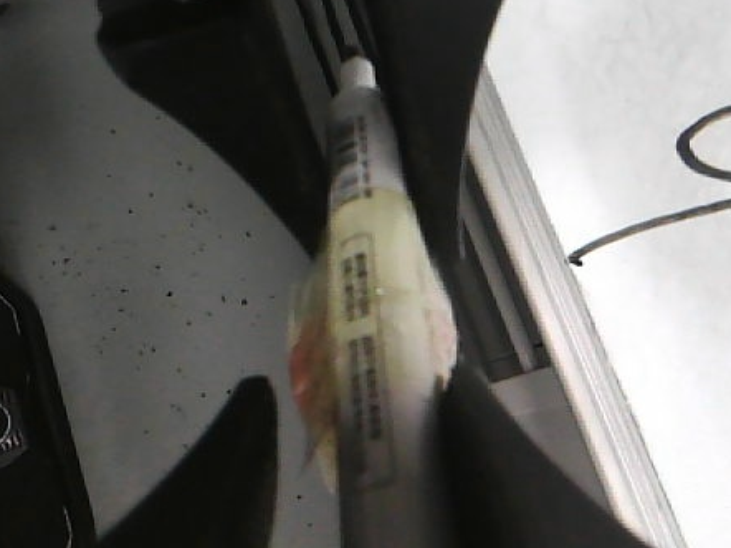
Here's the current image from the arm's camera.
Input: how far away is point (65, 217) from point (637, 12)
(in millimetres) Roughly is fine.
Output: 997
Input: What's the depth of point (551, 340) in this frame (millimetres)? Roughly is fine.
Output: 309
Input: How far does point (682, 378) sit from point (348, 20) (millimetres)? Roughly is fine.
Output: 317
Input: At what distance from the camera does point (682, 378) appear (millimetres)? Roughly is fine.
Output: 288
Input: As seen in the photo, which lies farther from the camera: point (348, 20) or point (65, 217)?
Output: point (65, 217)
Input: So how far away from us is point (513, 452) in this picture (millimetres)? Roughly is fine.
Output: 91
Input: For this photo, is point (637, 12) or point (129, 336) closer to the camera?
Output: point (637, 12)
